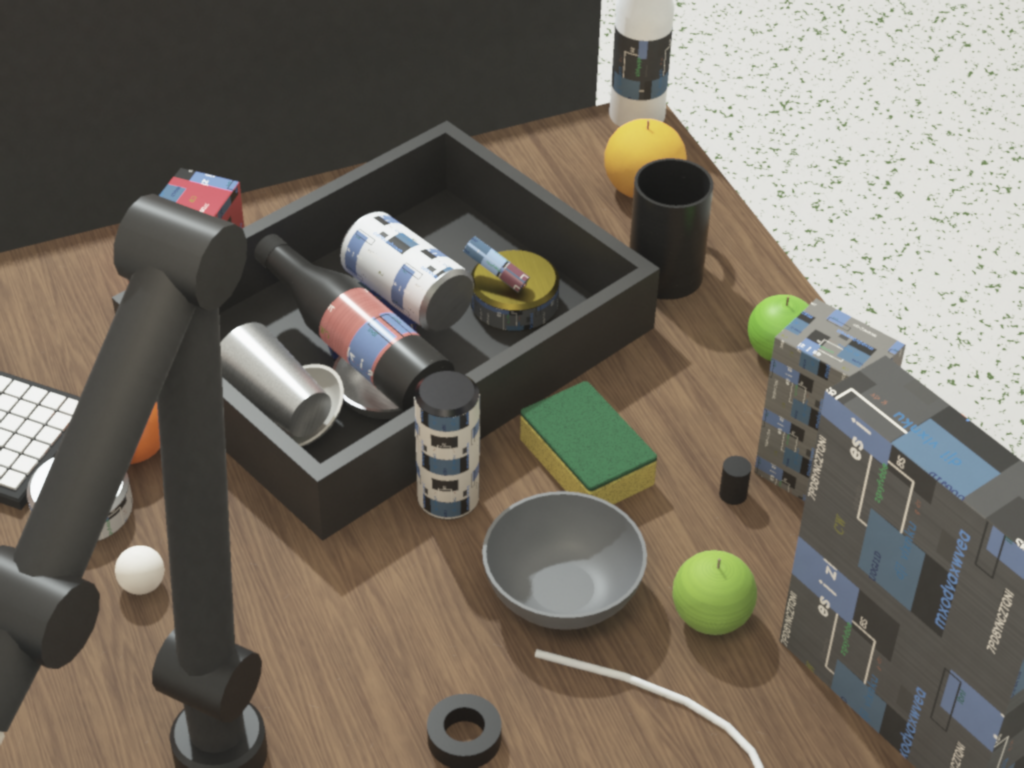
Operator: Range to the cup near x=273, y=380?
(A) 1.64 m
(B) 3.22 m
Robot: (A) 1.64 m
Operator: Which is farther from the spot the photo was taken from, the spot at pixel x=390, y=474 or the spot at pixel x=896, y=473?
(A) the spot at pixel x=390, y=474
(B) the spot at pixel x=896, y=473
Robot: (A) the spot at pixel x=390, y=474
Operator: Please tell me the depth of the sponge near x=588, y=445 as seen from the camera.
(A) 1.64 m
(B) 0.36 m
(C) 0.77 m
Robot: (A) 1.64 m
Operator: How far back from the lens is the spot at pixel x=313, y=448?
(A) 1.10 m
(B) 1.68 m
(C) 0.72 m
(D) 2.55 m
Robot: (B) 1.68 m
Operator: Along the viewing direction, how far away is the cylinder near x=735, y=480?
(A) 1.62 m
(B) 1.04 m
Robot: (A) 1.62 m
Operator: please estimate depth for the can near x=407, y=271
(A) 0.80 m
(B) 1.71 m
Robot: (B) 1.71 m
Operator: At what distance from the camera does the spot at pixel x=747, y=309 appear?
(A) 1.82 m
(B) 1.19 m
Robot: (A) 1.82 m
